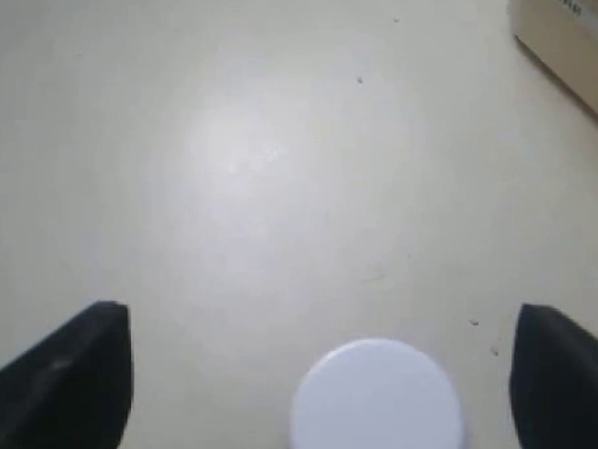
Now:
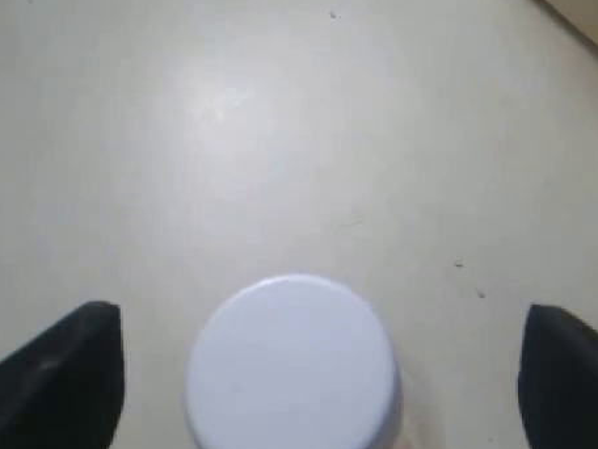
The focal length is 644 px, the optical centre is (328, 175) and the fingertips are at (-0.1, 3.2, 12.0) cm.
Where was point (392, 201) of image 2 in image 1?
[412, 259]
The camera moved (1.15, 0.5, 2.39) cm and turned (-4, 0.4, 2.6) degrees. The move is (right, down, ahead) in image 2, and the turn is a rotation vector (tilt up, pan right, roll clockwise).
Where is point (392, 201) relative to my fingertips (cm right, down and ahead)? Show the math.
In image 1: (412, 259)
Lens distortion: small
Corrected for the turn = (412, 259) rotated by (4, -0.4, -2.6) degrees = (410, 210)
Shift in x = 410 - 392 = 18 px
Pixels from centre = 410 - 328 = 82 px
Depth = (focal length × move right - pixels from centre × move ahead) / shift = (644 × 1.15 - 82 × 2.39) / 18 = (740.6 - 195.98) / 18 = 544.62 / 18 = 30.3 cm
Right of the camera = (x - centre x) × depth / focal length = (392 - 328) × 30.3 / 644 = 3.0 cm
Down from the camera = (y - centre y) × depth / focal length = (201 - 175) × 30.3 / 644 = 1.2 cm
Offset = (right, down, depth) - fingertips = (3.0, 1.2, 30.3) - (-0.1, 3.2, 12.0) = (3.1, -2.0, 18.3) cm
Between the fingers? no
